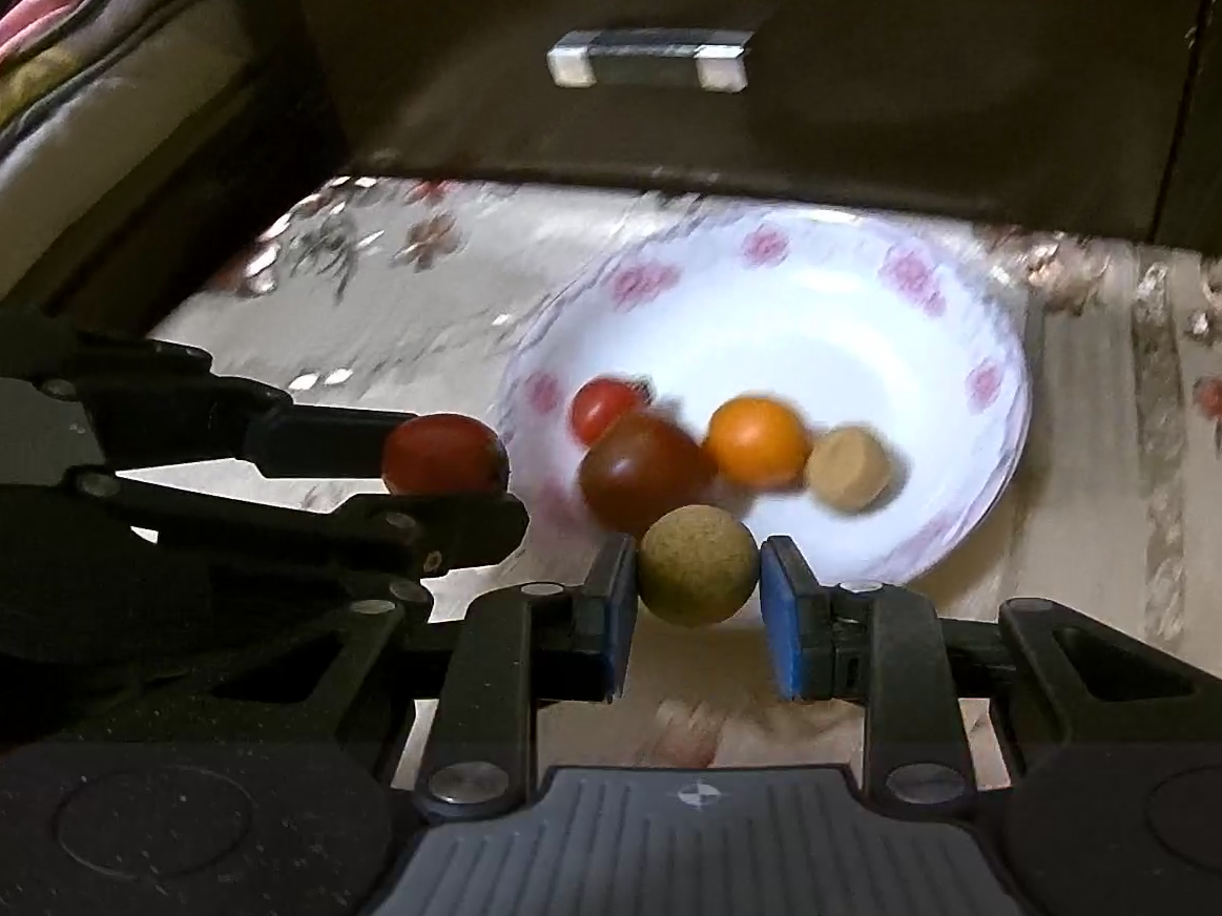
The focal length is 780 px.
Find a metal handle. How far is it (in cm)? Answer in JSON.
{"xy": [651, 57], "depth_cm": 30.9}
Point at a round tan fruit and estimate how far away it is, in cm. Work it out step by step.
Position in the image: (698, 562)
Edges: (694, 504), (702, 626)
Span in pixels = √((702 − 694)² + (626 − 504)²) = 122 px
Actual span ≈ 2.2 cm
Depth = focal length × actual span ÷ span in pixels = 780 × 2.2 ÷ 122 = 14.1 cm
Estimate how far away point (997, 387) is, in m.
0.243
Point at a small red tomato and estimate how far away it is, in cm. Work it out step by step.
Position in the image: (605, 408)
Edges: (570, 428), (632, 382)
Span in pixels = √((632 − 570)² + (428 − 382)²) = 77 px
Actual span ≈ 2.7 cm
Depth = focal length × actual span ÷ span in pixels = 780 × 2.7 ÷ 77 = 27.4 cm
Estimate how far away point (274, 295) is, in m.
0.387
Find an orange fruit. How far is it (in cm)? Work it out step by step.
Position in the image: (756, 441)
Edges: (707, 429), (808, 457)
Span in pixels = √((808 − 707)² + (457 − 429)²) = 105 px
Actual span ≈ 3.3 cm
Depth = focal length × actual span ÷ span in pixels = 780 × 3.3 ÷ 105 = 24.5 cm
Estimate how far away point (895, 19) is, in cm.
27.7
